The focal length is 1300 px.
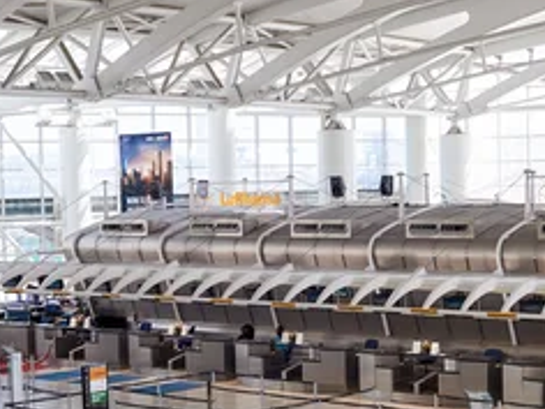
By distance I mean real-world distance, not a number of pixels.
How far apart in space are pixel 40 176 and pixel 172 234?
20.0 m

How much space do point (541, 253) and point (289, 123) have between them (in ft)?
109

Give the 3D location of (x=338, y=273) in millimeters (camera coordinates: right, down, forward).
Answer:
(1341, 1411, 26444)

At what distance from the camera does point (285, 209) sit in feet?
103

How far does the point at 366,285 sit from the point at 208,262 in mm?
6371

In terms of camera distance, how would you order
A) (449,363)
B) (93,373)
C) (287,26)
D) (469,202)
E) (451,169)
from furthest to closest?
1. (451,169)
2. (287,26)
3. (469,202)
4. (449,363)
5. (93,373)

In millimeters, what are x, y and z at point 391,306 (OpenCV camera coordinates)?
(2315, 1978, 25244)

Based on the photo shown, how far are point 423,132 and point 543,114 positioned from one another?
6.21 metres

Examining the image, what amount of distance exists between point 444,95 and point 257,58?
266 inches

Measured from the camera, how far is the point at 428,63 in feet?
134

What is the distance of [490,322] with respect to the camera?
24.8m

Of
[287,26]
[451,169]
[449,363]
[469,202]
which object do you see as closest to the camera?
[449,363]

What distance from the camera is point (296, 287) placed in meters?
26.1

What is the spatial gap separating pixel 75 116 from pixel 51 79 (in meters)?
10.7

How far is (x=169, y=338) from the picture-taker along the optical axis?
28751 millimetres

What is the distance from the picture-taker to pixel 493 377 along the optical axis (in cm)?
2241

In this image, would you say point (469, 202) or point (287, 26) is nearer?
point (469, 202)

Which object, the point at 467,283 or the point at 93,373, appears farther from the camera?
the point at 467,283

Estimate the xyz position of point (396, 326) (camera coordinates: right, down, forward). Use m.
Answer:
(2.51, 2.49, 26.38)

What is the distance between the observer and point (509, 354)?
24122 millimetres

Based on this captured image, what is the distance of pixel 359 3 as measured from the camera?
117 ft

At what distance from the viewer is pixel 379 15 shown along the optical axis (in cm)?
2857

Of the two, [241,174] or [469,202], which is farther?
[241,174]
